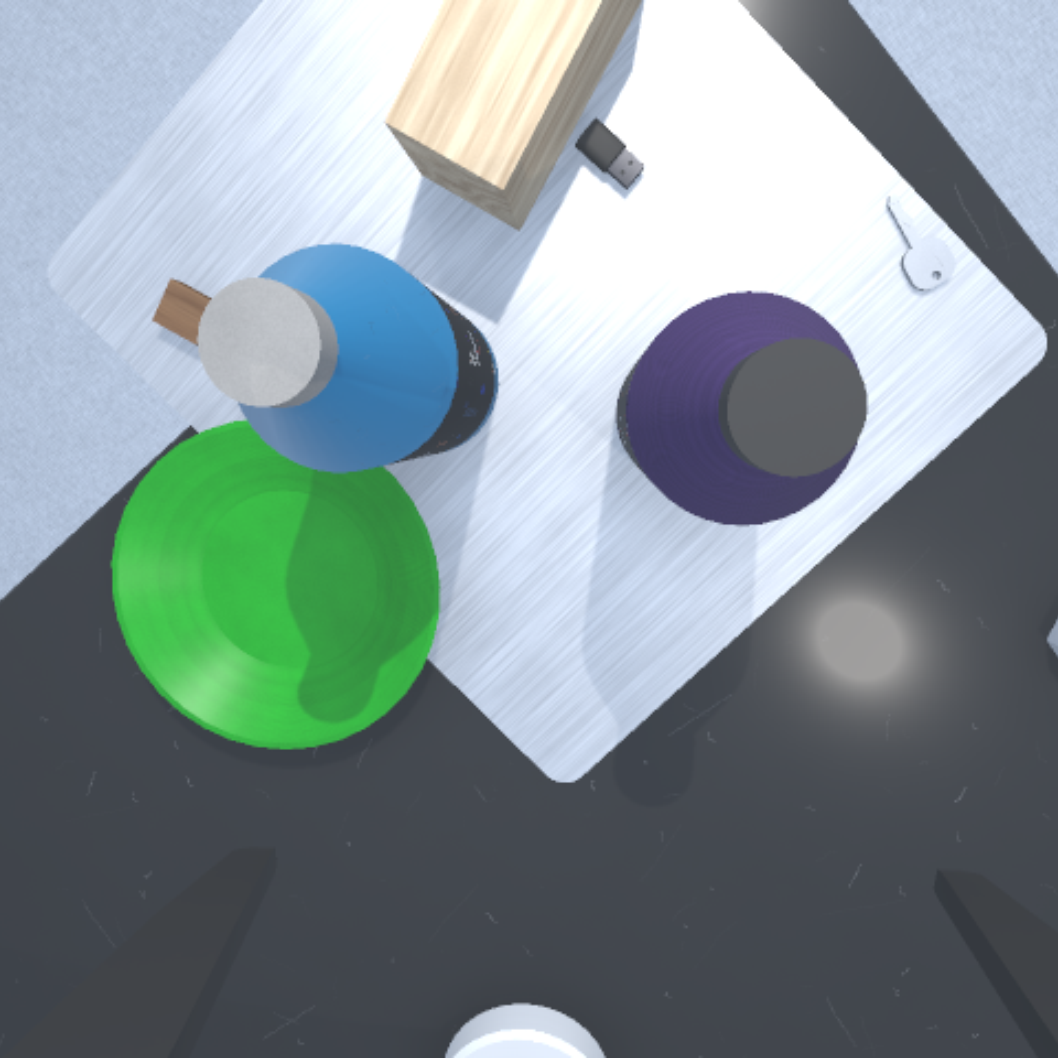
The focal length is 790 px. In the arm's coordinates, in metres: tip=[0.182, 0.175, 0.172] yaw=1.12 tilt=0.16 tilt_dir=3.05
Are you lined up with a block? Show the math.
Block: pixel (503, 93)
Where the gripper would land: (597, 551)
Offset right in the picture ≈ -0.041 m
Offset up in the picture ≈ 0.180 m
Picture right, in the arm's axes = (cos(yaw), sin(yaw)) = (cos(1.12), sin(1.12)) = (0.436, 0.900)
Picture up, in the arm's axes = (-sin(yaw), cos(yaw)) = (-0.900, 0.436)
Move = offset right × picture right + offset up × picture up = -0.041 × (0.436, 0.900) + 0.180 × (-0.900, 0.436) = (-0.180, 0.042) m
Goal = tip + move = (0.182, 0.175) + (-0.180, 0.042) = (0.002, 0.217) m
Length of the move = √((-0.180)² + 0.042²) = 0.185 m
Lined up (within 0.02 m)? 0.185 ≥ 0.02, so no
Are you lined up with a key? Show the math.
Key: pixel (922, 252)
Where the gripper would land: (597, 551)
Offset right in the picture ≈ 0.138 m
Offset up in the picture ≈ 0.138 m
Picture right, in the arm's axes = (cos(yaw), sin(yaw)) = (cos(1.12), sin(1.12)) = (0.436, 0.900)
Picture up, in the arm's axes = (-sin(yaw), cos(yaw)) = (-0.900, 0.436)
Move = offset right × picture right + offset up × picture up = 0.138 × (0.436, 0.900) + 0.138 × (-0.900, 0.436) = (-0.064, 0.184) m
Goal = tip + move = (0.182, 0.175) + (-0.064, 0.184) = (0.118, 0.359) m
Length of the move = √((-0.064)² + 0.184²) = 0.195 m
Lined up (within 0.02 m)? 0.195 ≥ 0.02, so no
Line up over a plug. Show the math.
Plug: pixel (609, 153)
Where the gripper would land: (597, 551)
Offset right in the picture ≈ 0.000 m
Offset up in the picture ≈ 0.178 m
Picture right, in the arm's axes = (cos(yaw), sin(yaw)) = (cos(1.12), sin(1.12)) = (0.436, 0.900)
Picture up, in the arm's axes = (-sin(yaw), cos(yaw)) = (-0.900, 0.436)
Move = offset right × picture right + offset up × picture up = 0.000 × (0.436, 0.900) + 0.178 × (-0.900, 0.436) = (-0.160, 0.078) m
Goal = tip + move = (0.182, 0.175) + (-0.160, 0.078) = (0.022, 0.253) m
Length of the move = √((-0.160)² + 0.078²) = 0.178 m
Already lined up (within 0.02 m)? 0.178 ≥ 0.02, so no
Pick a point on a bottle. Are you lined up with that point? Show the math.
Bottle: pixel (761, 408)
Where the gripper would land: (597, 551)
Offset right in the picture ≈ 0.033 m
Offset up in the picture ≈ 0.066 m
Picture right, in the arm's axes = (cos(yaw), sin(yaw)) = (cos(1.12), sin(1.12)) = (0.436, 0.900)
Picture up, in the arm's axes = (-sin(yaw), cos(yaw)) = (-0.900, 0.436)
Move = offset right × picture right + offset up × picture up = 0.033 × (0.436, 0.900) + 0.066 × (-0.900, 0.436) = (-0.045, 0.058) m
Goal = tip + move = (0.182, 0.175) + (-0.045, 0.058) = (0.137, 0.233) m
Length of the move = √((-0.045)² + 0.058²) = 0.073 m
Lined up (within 0.02 m)? 0.073 ≥ 0.02, so no
